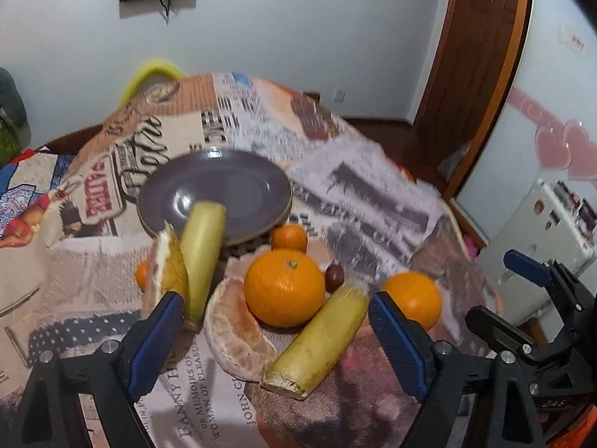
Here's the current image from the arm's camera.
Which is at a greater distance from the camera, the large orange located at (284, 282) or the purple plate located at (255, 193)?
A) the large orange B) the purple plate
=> B
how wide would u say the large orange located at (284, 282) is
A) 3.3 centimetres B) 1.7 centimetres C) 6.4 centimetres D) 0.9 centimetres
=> C
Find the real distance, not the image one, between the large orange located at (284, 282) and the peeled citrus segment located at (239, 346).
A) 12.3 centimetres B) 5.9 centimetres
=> B
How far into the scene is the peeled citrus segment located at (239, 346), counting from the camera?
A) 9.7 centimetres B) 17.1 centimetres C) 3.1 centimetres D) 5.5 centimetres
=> B
